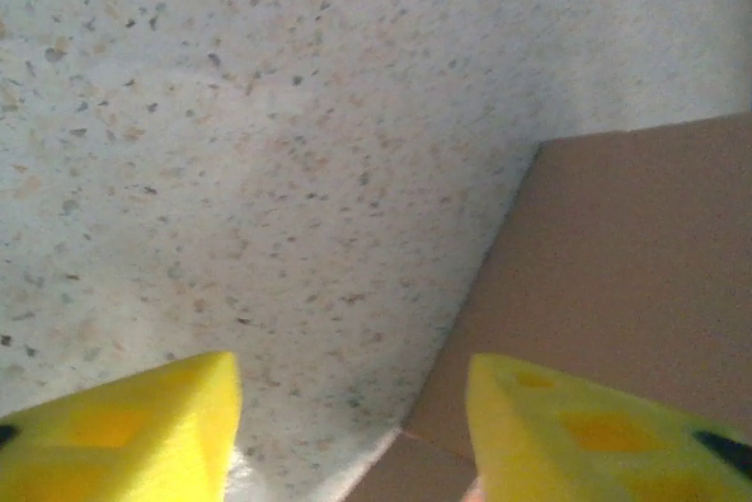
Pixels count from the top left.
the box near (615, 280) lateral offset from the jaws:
9 centimeters to the right
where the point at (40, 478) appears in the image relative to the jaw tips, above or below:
below
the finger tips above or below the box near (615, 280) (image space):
below
